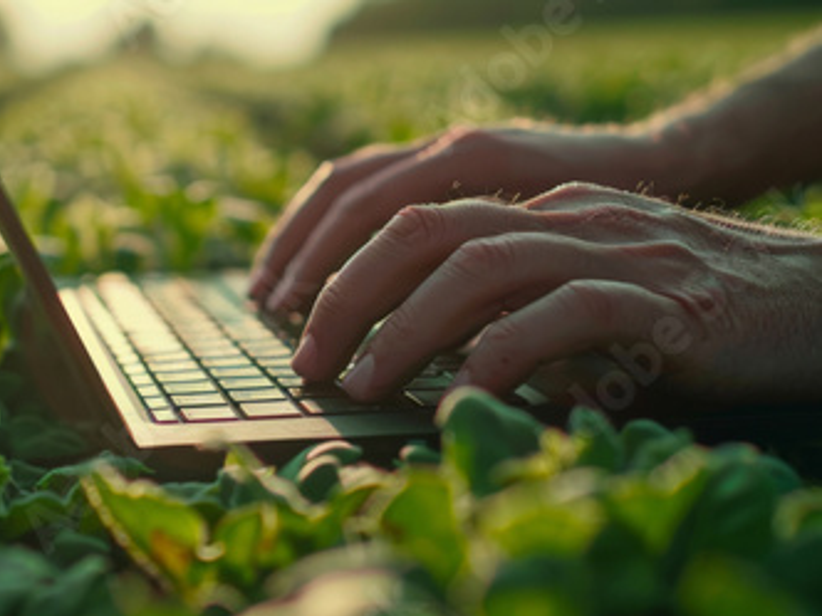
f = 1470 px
How far back from the lens is the laptop keyboard at 219,355, in cm? Just the number. -> 75.8
